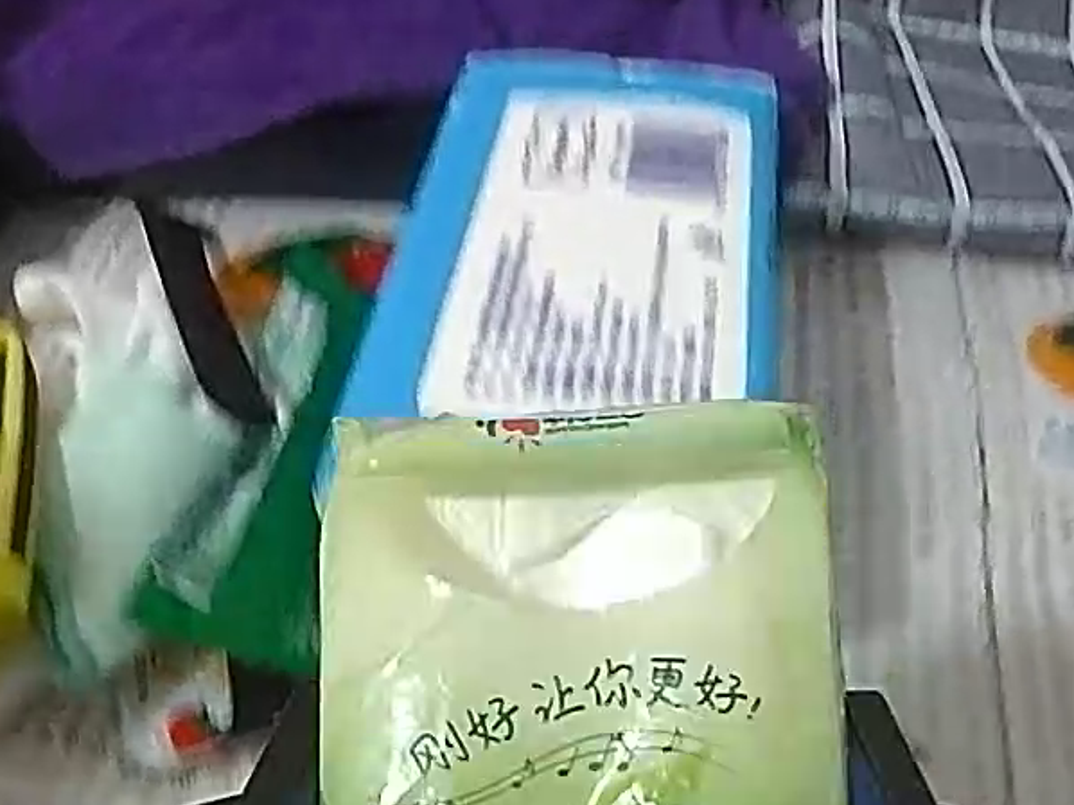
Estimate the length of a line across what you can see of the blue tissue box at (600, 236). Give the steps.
Actual size: about 8.8 cm
Opposite edges: (400, 234), (780, 239)
Apparent size = sqrt((780 - 400)^2 + (239 - 234)^2) = 380 px
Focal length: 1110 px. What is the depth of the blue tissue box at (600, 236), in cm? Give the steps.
Distance from the camera = focal length * actual size / apparent size = 1110 * 8.8 / 380 = 25.7 cm
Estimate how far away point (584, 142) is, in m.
0.271
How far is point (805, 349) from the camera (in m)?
0.306
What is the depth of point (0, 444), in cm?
24.2
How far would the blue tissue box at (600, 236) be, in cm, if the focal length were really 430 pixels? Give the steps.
Distance from the camera = focal length * actual size / apparent size = 430 * 8.8 / 380 = 10.0 cm
